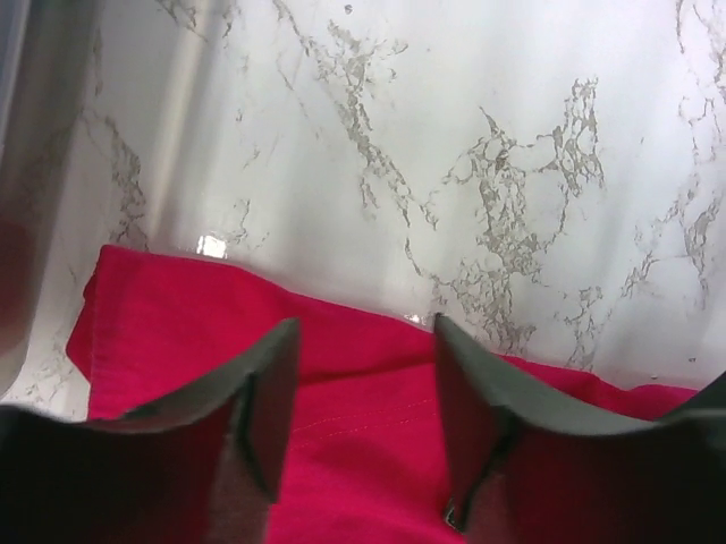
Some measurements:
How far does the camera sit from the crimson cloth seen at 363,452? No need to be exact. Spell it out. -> Nineteen centimetres
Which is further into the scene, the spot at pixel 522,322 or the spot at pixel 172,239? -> The spot at pixel 522,322
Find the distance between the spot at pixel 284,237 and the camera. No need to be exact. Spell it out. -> Nineteen centimetres
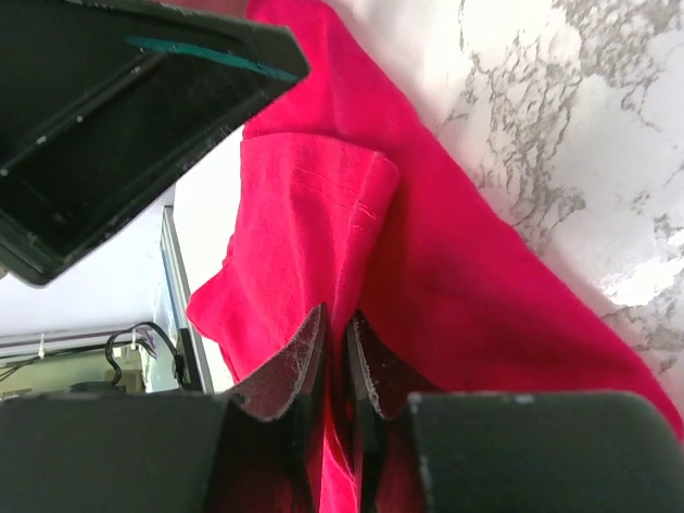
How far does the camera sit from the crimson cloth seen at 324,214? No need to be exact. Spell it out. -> Seventeen centimetres
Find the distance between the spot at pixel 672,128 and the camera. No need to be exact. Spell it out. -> Eight centimetres
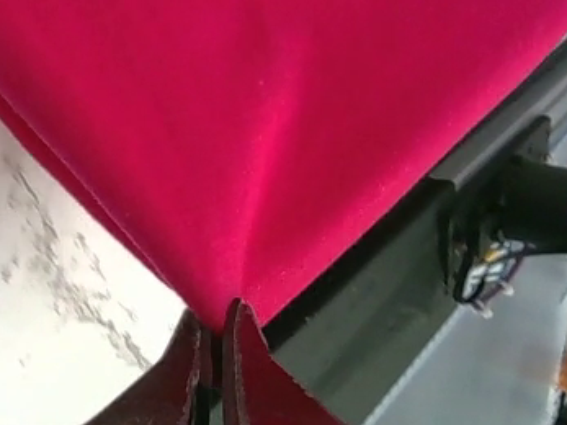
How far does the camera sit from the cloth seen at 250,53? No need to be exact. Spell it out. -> Fifteen centimetres
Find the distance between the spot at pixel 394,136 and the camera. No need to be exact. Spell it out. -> Seventeen centimetres
